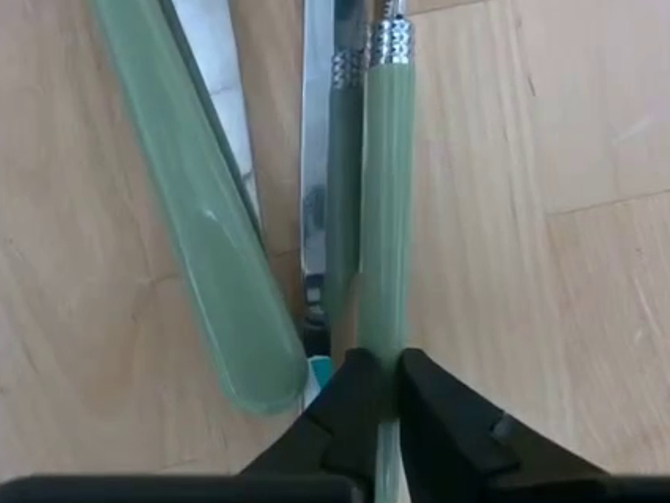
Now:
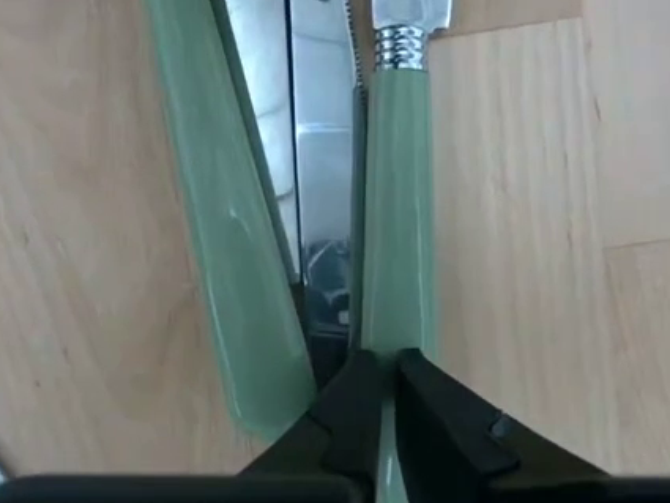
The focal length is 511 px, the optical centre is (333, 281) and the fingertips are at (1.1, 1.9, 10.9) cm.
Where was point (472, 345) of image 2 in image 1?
[428, 312]
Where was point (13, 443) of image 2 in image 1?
out of view
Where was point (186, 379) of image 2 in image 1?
[154, 373]
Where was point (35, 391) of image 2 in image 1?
[0, 397]
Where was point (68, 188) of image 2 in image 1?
[18, 191]
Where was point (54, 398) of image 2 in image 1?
[20, 401]
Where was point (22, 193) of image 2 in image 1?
out of view
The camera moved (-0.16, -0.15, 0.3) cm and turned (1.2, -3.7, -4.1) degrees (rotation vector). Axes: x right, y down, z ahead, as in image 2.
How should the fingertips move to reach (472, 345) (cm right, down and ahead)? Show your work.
Same point in image 1: (428, 312)
Lens distortion: small, but the point shifts too little to triangulate reliably
Estimated depth ~ 9.8 cm
Right of the camera = (x - centre x) * depth / focal length = (472 - 333) * 9.8 / 511 = 2.7 cm
Down from the camera = (y - centre y) * depth / focal length = (345 - 281) * 9.8 / 511 = 1.2 cm
Offset = (right, down, depth) - fingertips = (2.7, 1.2, 9.8) - (1.1, 1.9, 10.9) = (1.6, -0.7, -1.1) cm
If I closed now, would that point be between the fingertips? yes
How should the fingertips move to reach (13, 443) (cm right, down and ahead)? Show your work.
Same point in image 1: out of view, so can't triangulate
Estimated depth ~ 10.9 cm
Right of the camera = (x - centre x) * depth / focal length = (13 - 333) * 10.9 / 511 = -6.8 cm
Down from the camera = (y - centre y) * depth / focal length = (443 - 281) * 10.9 / 511 = 3.5 cm
Offset = (right, down, depth) - fingertips = (-6.8, 3.5, 10.9) - (1.1, 1.9, 10.9) = (-7.9, 1.6, 0.0) cm
If I closed now, would that point be between the fingertips? no
